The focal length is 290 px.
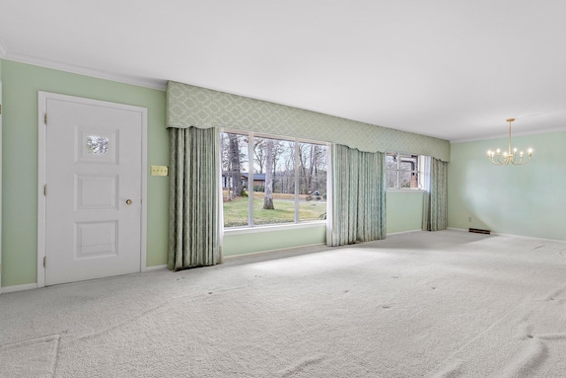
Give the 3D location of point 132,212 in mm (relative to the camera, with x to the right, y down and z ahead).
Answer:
(-1900, 299, 3642)

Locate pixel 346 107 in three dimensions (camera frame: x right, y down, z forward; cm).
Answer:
(108, -138, 482)

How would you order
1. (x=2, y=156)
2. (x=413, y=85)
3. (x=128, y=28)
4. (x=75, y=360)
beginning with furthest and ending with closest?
(x=413, y=85) → (x=2, y=156) → (x=128, y=28) → (x=75, y=360)

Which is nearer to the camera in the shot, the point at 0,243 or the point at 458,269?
the point at 0,243

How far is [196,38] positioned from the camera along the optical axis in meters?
2.65

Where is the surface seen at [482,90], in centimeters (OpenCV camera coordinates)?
(271, -134, 385)

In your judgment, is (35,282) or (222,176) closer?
(35,282)

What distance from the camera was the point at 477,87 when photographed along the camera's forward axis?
3.75 metres

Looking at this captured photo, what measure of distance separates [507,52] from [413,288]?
2.59 meters

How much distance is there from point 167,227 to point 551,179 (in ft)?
25.5

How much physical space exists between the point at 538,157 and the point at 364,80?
5458mm

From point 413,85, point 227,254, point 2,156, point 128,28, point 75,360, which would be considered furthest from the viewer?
point 227,254

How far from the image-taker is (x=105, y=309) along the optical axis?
2.61 m

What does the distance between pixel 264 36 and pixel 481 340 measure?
3.01 metres

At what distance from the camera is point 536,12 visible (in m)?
2.14

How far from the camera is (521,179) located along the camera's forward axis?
6609 mm

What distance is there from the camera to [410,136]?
6.89 meters

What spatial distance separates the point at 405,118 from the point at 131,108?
473 centimetres

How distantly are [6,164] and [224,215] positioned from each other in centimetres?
260

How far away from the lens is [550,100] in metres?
4.21

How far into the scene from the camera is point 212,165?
162 inches

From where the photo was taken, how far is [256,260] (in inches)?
172

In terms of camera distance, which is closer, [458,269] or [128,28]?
[128,28]
